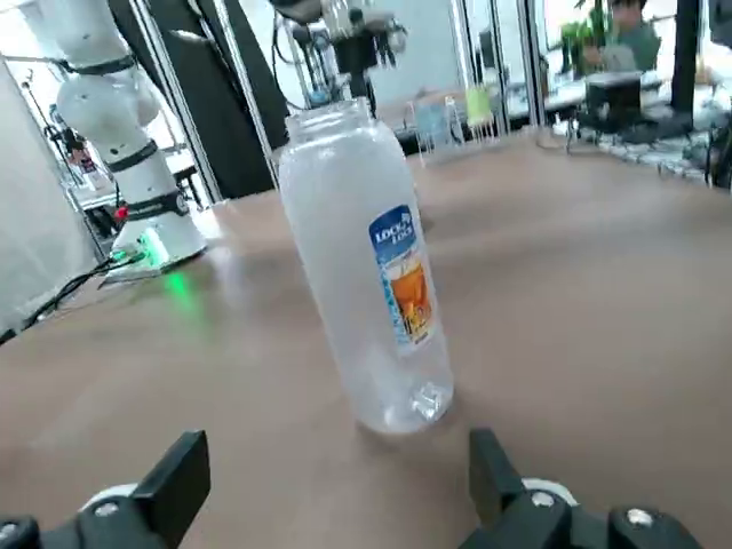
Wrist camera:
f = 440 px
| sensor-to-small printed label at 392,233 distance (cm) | 28.3 |
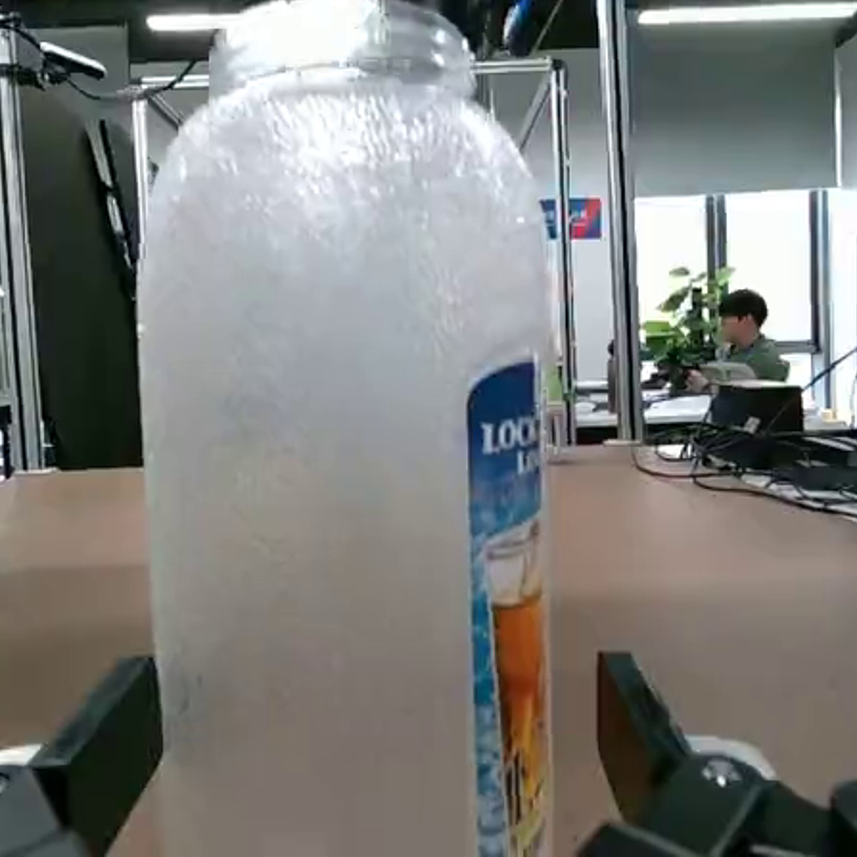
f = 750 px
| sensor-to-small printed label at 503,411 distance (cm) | 13.9 |
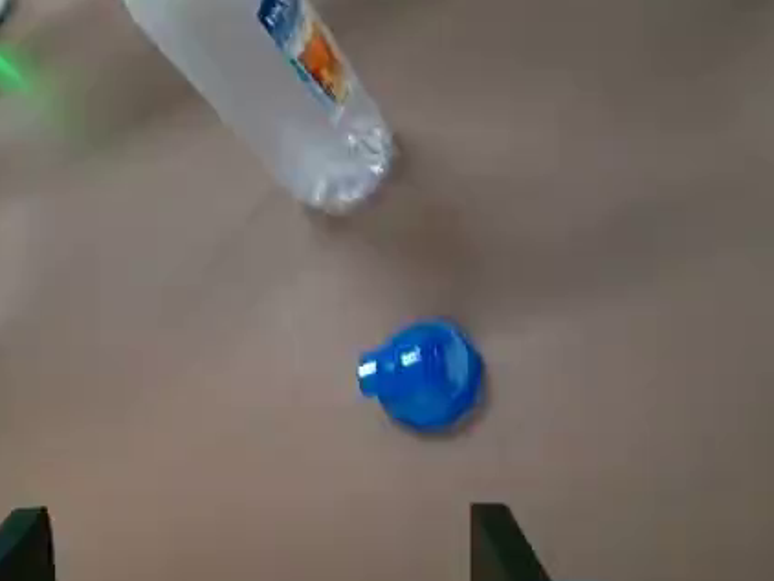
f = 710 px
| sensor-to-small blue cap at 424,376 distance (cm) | 39.9 |
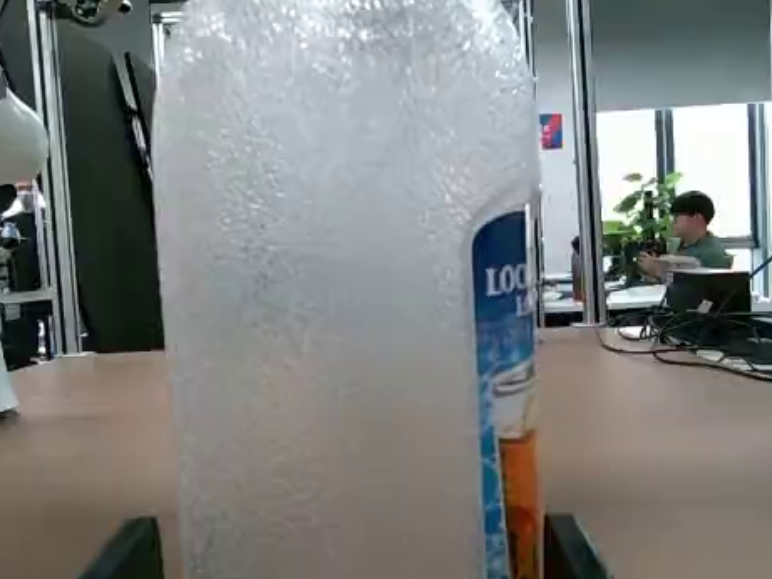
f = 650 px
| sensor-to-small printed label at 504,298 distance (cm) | 12.7 |
